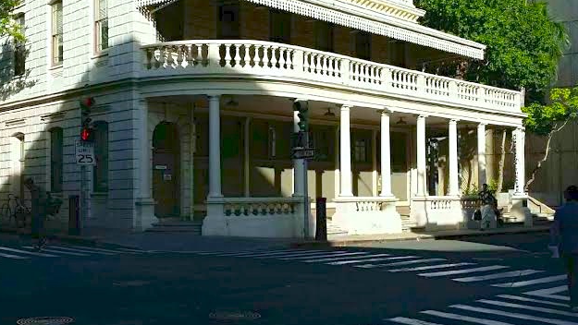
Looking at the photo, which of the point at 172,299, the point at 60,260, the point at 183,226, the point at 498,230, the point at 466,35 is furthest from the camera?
the point at 466,35

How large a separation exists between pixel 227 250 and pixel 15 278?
7712 mm

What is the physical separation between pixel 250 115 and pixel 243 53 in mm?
3252

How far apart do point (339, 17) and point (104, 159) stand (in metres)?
9.59

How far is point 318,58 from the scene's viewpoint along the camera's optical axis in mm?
26837

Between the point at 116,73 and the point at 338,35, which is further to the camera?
the point at 338,35

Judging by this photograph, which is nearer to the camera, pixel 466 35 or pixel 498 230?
pixel 498 230

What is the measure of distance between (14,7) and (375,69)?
1494 centimetres

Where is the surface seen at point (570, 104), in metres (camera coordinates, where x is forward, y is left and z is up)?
(42.10, -15.08, 3.11)

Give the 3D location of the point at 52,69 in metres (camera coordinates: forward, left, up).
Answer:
(29.26, 9.04, 3.55)

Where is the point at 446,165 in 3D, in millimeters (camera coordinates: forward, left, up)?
(39968, -8036, -162)

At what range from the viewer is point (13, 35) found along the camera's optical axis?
29582 millimetres

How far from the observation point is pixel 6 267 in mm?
15174

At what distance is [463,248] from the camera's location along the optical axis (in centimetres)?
2206

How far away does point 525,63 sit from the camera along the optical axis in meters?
39.7

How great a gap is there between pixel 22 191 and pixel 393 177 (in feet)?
55.6

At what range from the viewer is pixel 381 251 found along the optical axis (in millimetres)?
20688

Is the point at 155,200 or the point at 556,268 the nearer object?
the point at 556,268

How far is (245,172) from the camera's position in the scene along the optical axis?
29.5 metres

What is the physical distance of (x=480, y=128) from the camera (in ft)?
116

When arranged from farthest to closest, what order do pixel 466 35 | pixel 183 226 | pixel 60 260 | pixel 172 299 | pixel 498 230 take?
pixel 466 35, pixel 498 230, pixel 183 226, pixel 60 260, pixel 172 299

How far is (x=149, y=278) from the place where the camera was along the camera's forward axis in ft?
44.2

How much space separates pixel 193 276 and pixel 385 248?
9.16 m
